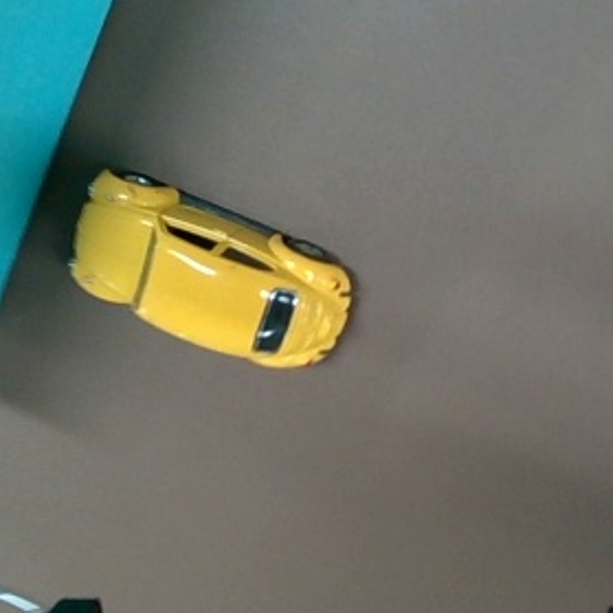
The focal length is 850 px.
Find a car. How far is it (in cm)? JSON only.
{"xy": [238, 288], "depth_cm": 29.6}
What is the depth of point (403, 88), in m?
0.299
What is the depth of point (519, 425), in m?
0.334
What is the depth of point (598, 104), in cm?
29.2
